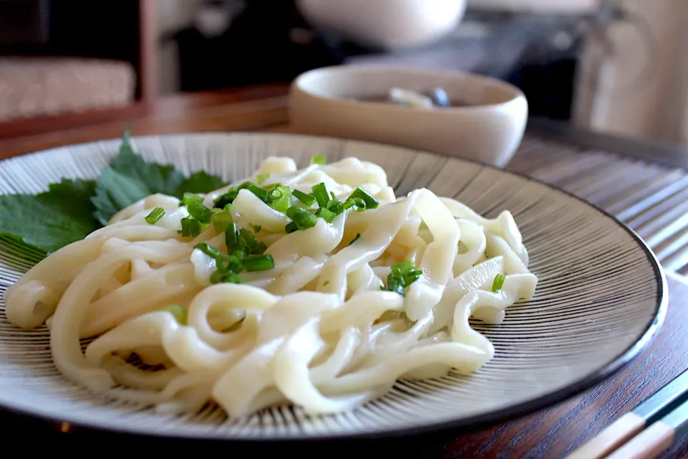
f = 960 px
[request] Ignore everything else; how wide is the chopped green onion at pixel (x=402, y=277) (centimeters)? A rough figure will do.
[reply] Maybe 1 cm.
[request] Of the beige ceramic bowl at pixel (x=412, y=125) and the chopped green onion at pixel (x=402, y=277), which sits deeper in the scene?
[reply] The beige ceramic bowl is farther.
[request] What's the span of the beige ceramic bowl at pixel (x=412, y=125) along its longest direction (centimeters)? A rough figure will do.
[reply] Approximately 11 cm.
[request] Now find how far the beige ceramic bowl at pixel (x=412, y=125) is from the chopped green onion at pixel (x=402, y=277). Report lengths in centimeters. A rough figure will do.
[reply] Around 13 cm.
